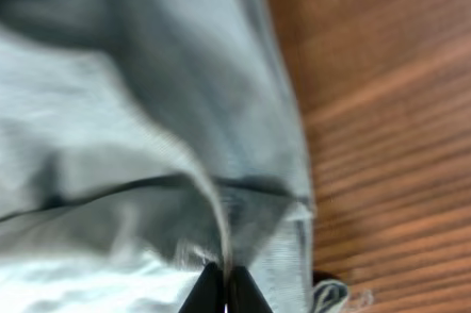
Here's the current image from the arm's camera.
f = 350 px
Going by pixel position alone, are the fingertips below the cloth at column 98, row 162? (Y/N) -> Y
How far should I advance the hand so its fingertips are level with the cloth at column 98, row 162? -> 3.8 centimeters
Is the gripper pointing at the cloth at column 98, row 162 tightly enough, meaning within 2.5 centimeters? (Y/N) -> N
